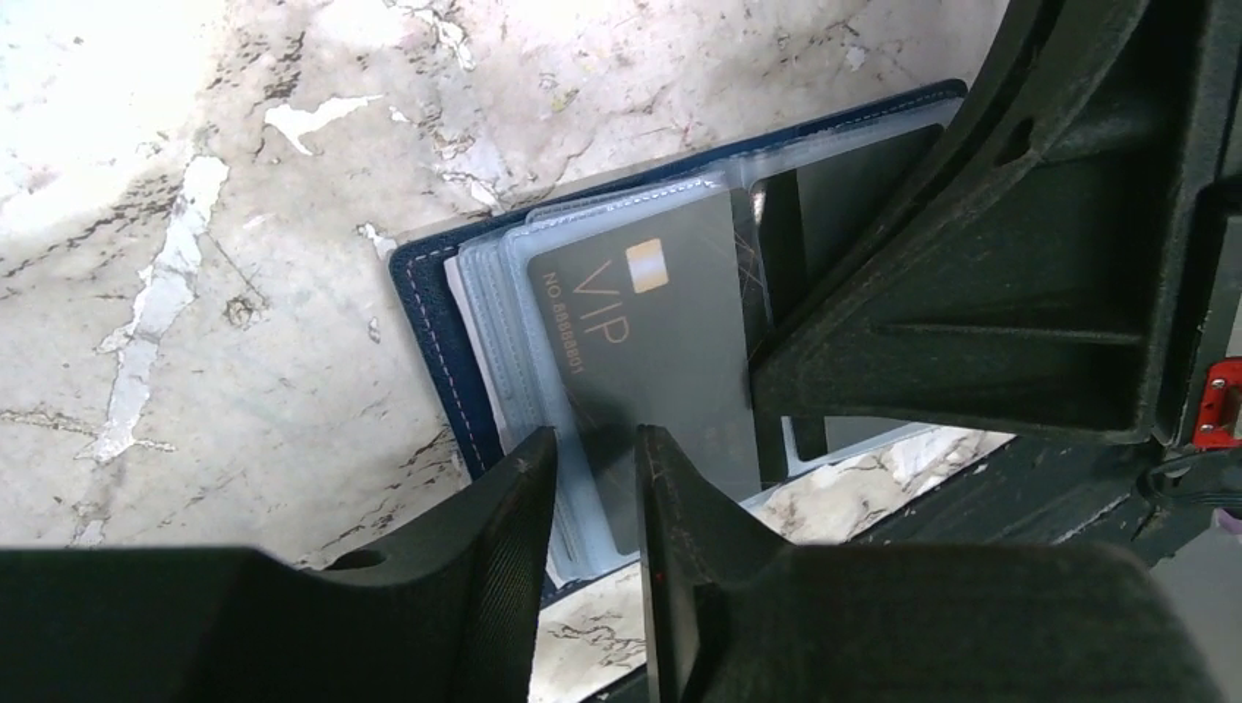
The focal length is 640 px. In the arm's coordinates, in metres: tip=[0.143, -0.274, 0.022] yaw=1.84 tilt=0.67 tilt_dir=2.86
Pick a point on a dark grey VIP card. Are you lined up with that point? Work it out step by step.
Dark grey VIP card: at (643, 337)
Spot straight below the gripper: (591, 432)
Gap right in the picture ≈ 0.012 m
Gap up in the picture ≈ 0.023 m
Picture right, in the arm's axes = (cos(yaw), sin(yaw)) = (cos(1.84), sin(1.84)) = (-0.266, 0.964)
Picture up, in the arm's axes = (-sin(yaw), cos(yaw)) = (-0.964, -0.266)
Move = gap right × picture right + gap up × picture up = 0.012 × (-0.266, 0.964) + 0.023 × (-0.964, -0.266) = (-0.025, 0.005) m
Goal = tip + move = (0.143, -0.274) + (-0.025, 0.005) = (0.118, -0.269) m
Length of the move = √((-0.025)² + 0.005²) = 0.025 m
Lined up (within 0.02 m)? 0.025 ≥ 0.02, so no
